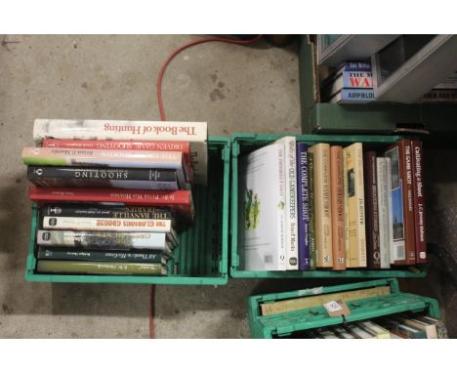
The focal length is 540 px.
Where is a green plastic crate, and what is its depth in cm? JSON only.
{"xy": [191, 242], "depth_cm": 119.2}
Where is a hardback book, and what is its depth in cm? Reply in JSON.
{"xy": [131, 133], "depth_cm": 95.1}
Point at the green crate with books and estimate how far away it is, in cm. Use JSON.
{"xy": [128, 203], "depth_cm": 98.0}
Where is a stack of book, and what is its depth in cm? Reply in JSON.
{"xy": [330, 206], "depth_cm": 103.0}
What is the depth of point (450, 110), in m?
1.086
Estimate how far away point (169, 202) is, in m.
0.977
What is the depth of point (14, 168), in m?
1.229
